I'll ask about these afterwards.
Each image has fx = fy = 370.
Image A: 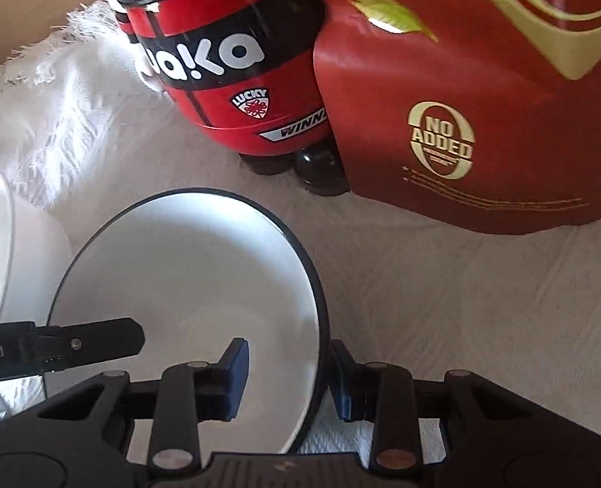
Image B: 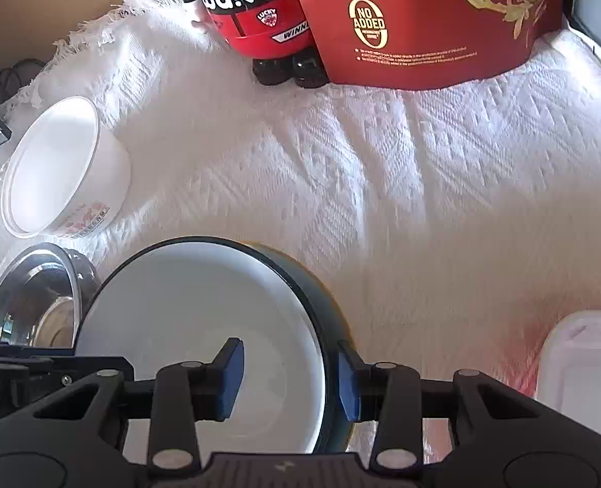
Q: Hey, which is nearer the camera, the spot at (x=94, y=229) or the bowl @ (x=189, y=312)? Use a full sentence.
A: Of the spot at (x=94, y=229) and the bowl @ (x=189, y=312), the lower depth value goes to the bowl @ (x=189, y=312).
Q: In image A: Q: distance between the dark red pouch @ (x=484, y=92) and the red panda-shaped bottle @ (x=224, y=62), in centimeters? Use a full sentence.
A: From the dark red pouch @ (x=484, y=92) to the red panda-shaped bottle @ (x=224, y=62) it is 9.0 centimeters.
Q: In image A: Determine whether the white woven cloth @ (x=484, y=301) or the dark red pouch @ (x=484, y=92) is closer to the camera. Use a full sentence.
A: For the white woven cloth @ (x=484, y=301) versus the dark red pouch @ (x=484, y=92), closer to the camera is the dark red pouch.
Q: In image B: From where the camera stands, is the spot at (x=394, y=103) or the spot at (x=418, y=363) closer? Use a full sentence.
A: From the camera's viewpoint, the closer of the spot at (x=394, y=103) and the spot at (x=418, y=363) is the spot at (x=418, y=363).
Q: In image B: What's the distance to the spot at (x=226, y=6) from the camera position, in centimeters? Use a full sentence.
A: The spot at (x=226, y=6) sits 24.7 centimeters from the camera.
